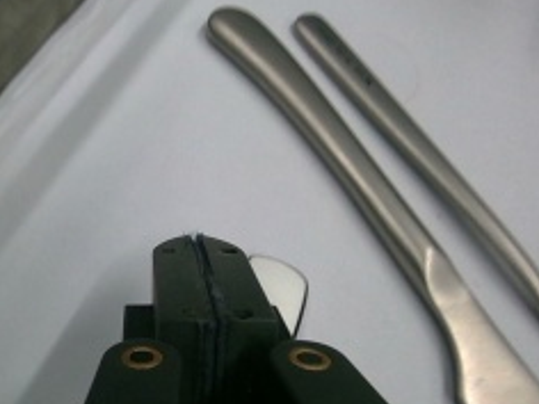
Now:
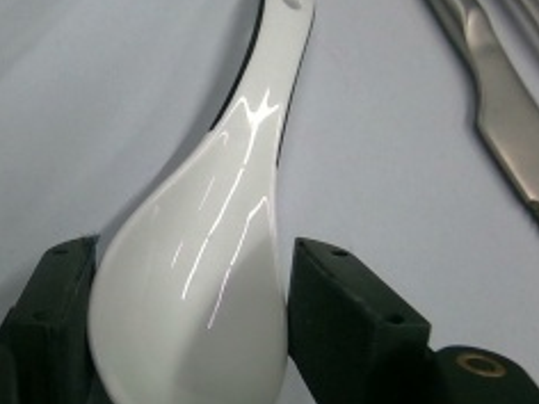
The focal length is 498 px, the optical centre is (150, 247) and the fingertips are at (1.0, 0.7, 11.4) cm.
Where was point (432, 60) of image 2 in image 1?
[397, 319]
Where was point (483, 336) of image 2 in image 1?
out of view
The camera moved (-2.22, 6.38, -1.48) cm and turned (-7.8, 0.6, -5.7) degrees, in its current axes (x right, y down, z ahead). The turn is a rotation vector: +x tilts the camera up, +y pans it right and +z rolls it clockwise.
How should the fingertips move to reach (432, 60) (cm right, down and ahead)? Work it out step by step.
Match in image 1: (397, 319)
Lens distortion: small
With the camera's turn undone = (397, 319) rotated by (7.8, -0.6, 5.7) degrees = (382, 274)
Parallax in y = 274 - 60 = 214 px
Pixels from centre = 274 - 247 = 27 px
Depth = (focal length * move down - pixels from centre * move ahead) / parallax = (498 * 6.38 - 27 * (-1.48)) / 214 = (3177.24 - (-39.96)) / 214 = 3217.2 / 214 = 15.0 cm
Right of the camera = (x - centre x) * depth / focal length = (432 - 150) * 15.0 / 498 = 8.5 cm
Down from the camera = (y - centre y) * depth / focal length = (60 - 247) * 15.0 / 498 = -5.6 cm
Offset = (right, down, depth) - fingertips = (8.5, -5.6, 15.0) - (1.0, 0.7, 11.4) = (7.5, -6.3, 3.6) cm
Between the fingers? no
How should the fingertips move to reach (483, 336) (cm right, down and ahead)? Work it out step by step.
Match in image 1: out of view, so can't triangulate
Depth by eye: about 12.3 cm
Right of the camera = (x - centre x) * depth / focal length = (483 - 150) * 12.3 / 498 = 8.2 cm
Down from the camera = (y - centre y) * depth / focal length = (336 - 247) * 12.3 / 498 = 2.2 cm
Offset = (right, down, depth) - fingertips = (8.2, 2.2, 12.3) - (1.0, 0.7, 11.4) = (7.2, 1.5, 0.9) cm
Between the fingers? no
